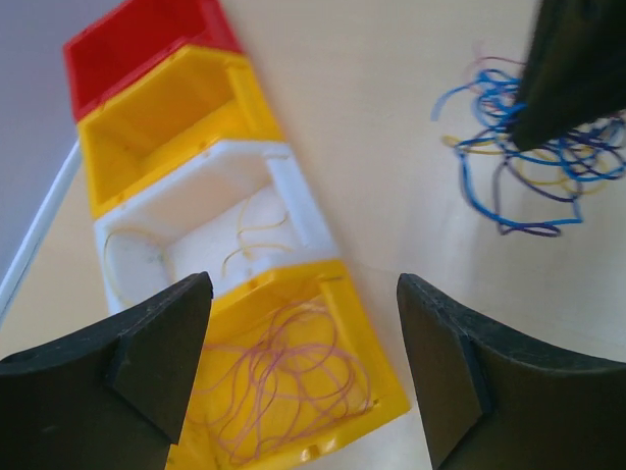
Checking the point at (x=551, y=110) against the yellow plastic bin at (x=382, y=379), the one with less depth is the point at (x=551, y=110).
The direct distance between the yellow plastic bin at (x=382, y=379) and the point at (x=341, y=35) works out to 34.1 centimeters.
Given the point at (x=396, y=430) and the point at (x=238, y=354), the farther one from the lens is the point at (x=238, y=354).
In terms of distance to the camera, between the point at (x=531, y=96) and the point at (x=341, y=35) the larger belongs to the point at (x=341, y=35).
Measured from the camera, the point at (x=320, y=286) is 30.0 centimeters away.
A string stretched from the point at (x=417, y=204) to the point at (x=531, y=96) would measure 17.3 centimeters.
